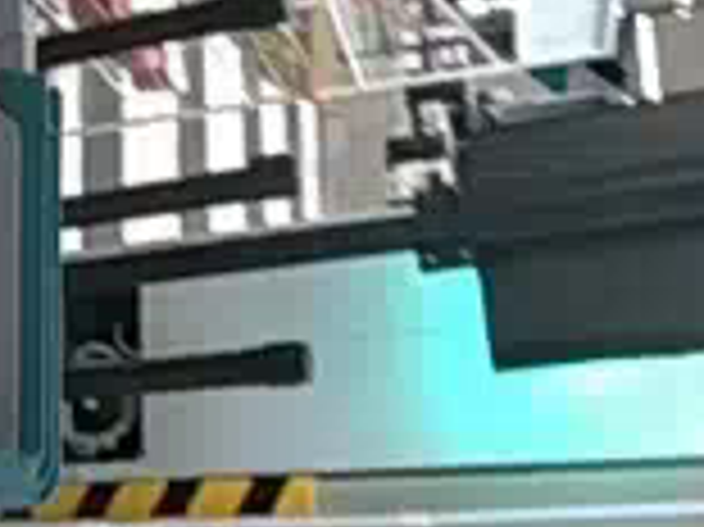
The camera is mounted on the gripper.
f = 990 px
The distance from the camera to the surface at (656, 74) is 24.2 ft.
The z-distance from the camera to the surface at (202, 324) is 7.2 ft.
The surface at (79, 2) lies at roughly 6.5 ft from the camera.
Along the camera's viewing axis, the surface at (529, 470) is 6.6 ft out.
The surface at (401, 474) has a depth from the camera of 6.7 ft.
